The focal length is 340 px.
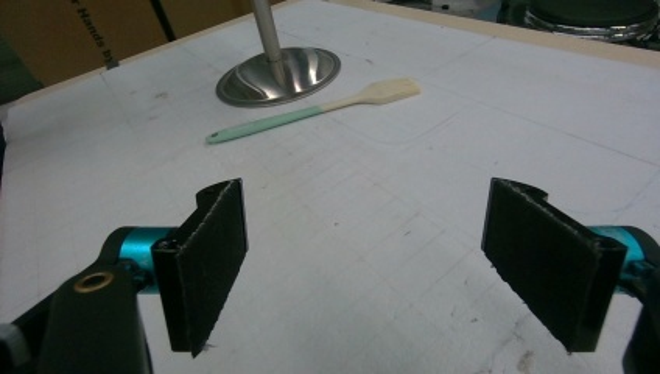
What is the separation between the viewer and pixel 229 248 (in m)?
0.090

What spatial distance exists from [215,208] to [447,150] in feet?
0.682

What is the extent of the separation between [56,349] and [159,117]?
1.215 ft

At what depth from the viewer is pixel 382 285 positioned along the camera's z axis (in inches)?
7.06

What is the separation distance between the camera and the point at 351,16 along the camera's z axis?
52.1cm

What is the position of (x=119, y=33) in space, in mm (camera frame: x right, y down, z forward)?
(-1053, -763, 1677)

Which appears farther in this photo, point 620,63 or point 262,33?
point 262,33

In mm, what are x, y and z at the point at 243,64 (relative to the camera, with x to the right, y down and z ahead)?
(-107, -150, 418)

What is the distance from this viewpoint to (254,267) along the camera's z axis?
201mm

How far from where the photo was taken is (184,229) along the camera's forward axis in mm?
75

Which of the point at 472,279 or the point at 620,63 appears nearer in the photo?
the point at 472,279

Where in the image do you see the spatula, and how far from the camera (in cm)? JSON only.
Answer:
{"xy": [312, 114], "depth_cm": 31.8}

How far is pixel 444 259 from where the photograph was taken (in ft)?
0.609

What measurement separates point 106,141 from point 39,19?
5.570ft

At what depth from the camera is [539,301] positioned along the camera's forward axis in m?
0.078

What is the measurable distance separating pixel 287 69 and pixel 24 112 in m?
0.361

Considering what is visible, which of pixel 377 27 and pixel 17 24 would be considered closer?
pixel 377 27

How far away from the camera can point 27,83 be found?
7.241ft
